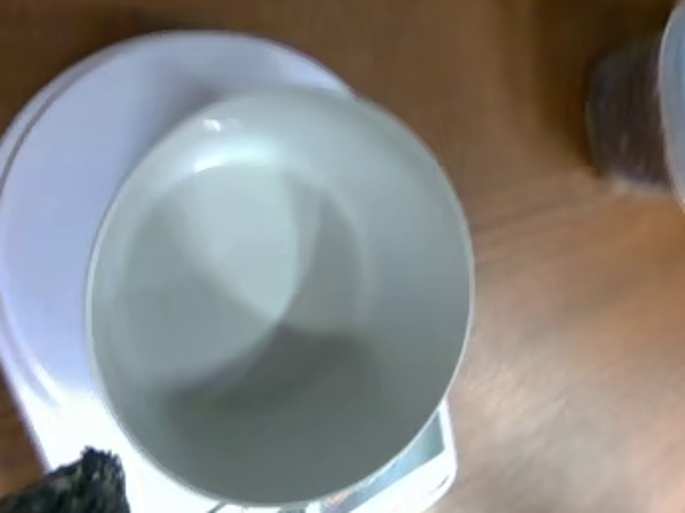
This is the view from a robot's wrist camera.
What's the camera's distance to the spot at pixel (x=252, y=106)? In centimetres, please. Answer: Approximately 18.4 centimetres.
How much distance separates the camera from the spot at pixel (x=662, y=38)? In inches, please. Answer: Approximately 12.2 inches.
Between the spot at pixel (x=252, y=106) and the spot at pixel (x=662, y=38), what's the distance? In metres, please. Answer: Approximately 0.234 metres.
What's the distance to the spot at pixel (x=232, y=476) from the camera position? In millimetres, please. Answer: Approximately 193 millimetres.
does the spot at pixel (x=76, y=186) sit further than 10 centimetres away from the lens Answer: Yes.
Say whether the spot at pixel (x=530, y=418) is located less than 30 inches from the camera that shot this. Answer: Yes.
